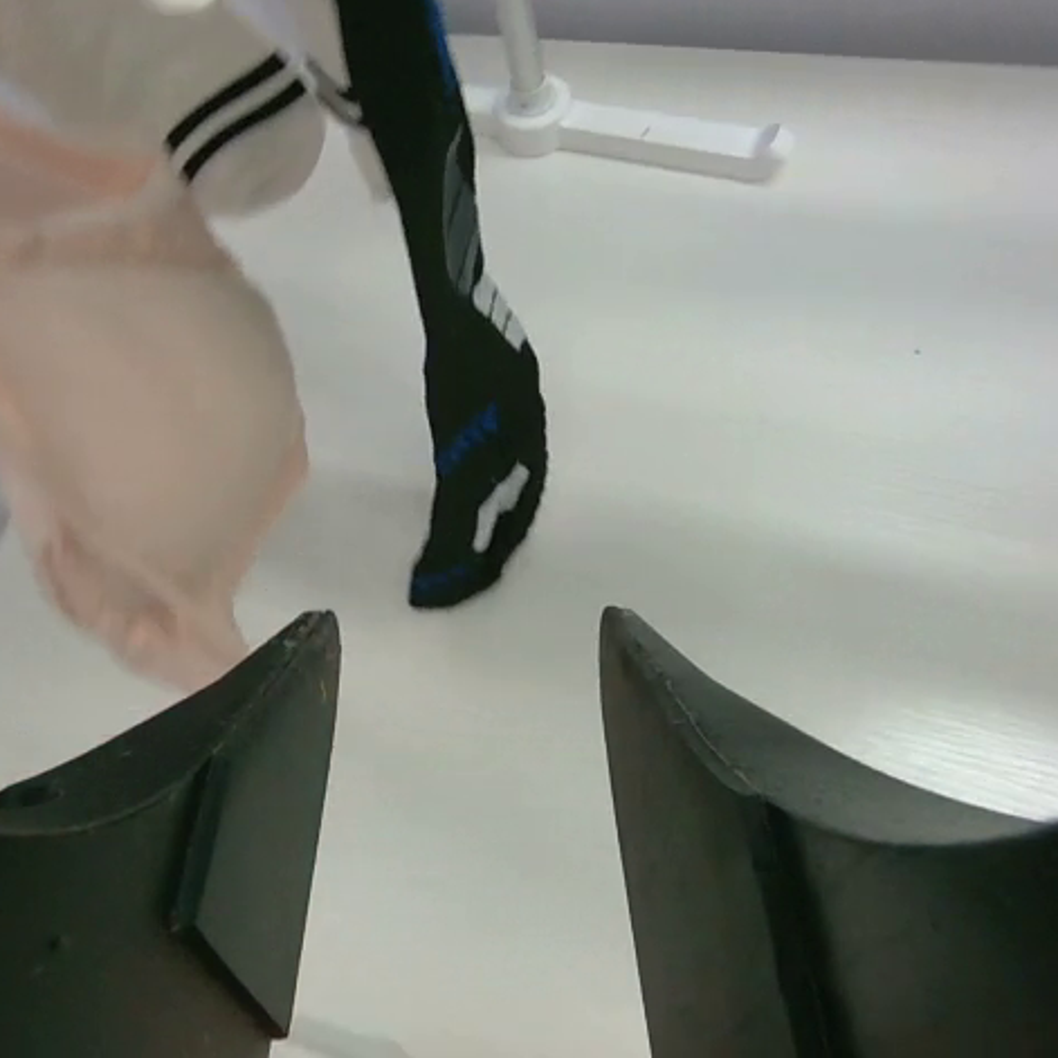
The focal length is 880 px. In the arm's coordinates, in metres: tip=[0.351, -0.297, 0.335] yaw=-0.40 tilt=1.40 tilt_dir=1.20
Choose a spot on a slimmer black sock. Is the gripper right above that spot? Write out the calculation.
Slimmer black sock: at (468, 342)
Spot straight below the gripper: (601, 888)
Error right in the image ≈ -0.027 m
Error up in the image ≈ 0.189 m
Image right, in the arm's axes = (cos(yaw), sin(yaw)) = (cos(-0.40), sin(-0.40)) = (0.921, -0.389)
Image up, in the arm's axes = (-sin(yaw), cos(yaw)) = (0.389, 0.921)
Move = error right × image right + error up × image up = -0.027 × (0.921, -0.389) + 0.189 × (0.389, 0.921) = (0.049, 0.185) m
Goal = tip + move = (0.351, -0.297) + (0.049, 0.185) = (0.400, -0.112) m
Distance to move = √(0.049² + 0.185²) = 0.191 m
Lined up (within 0.02 m)? 0.191 ≥ 0.02, so no
